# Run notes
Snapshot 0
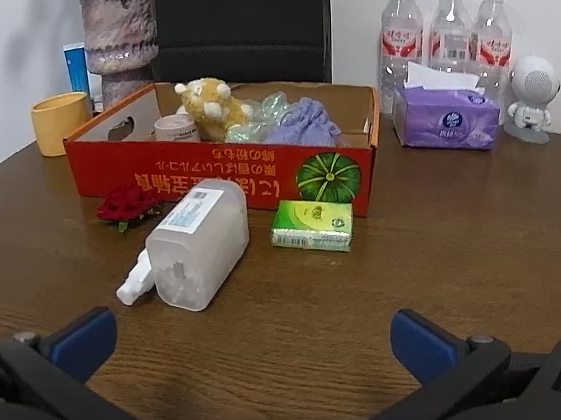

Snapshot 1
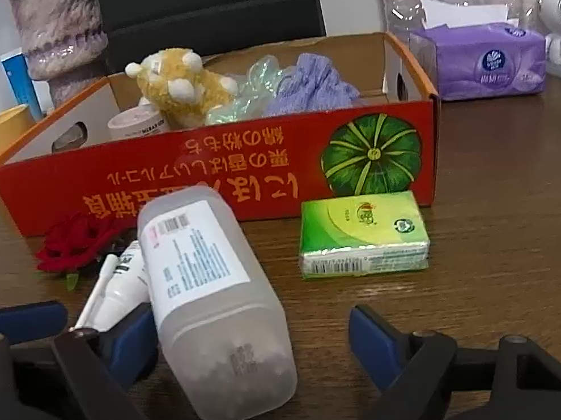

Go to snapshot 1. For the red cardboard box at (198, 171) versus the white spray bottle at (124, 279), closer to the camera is the white spray bottle.
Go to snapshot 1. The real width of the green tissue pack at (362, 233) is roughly 6.6 centimetres.
